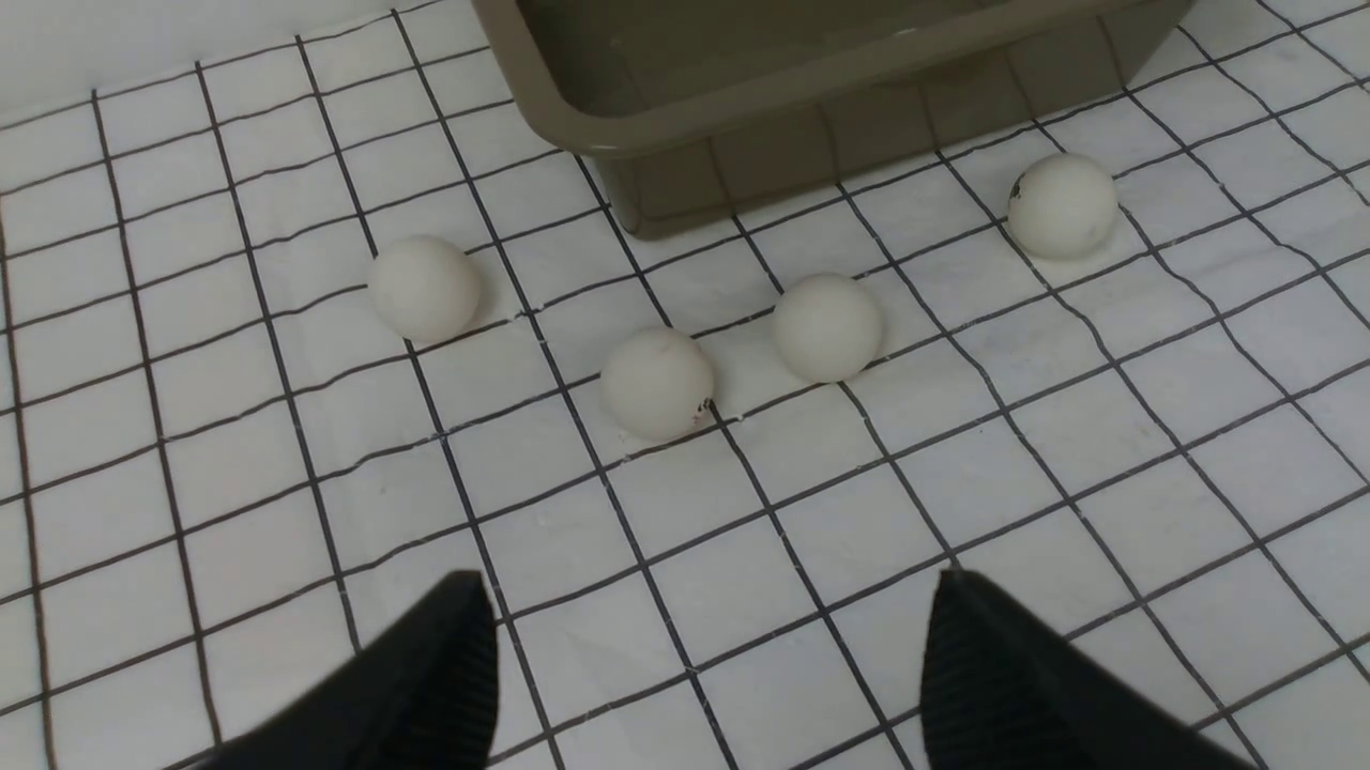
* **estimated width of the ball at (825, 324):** 4.0 centimetres
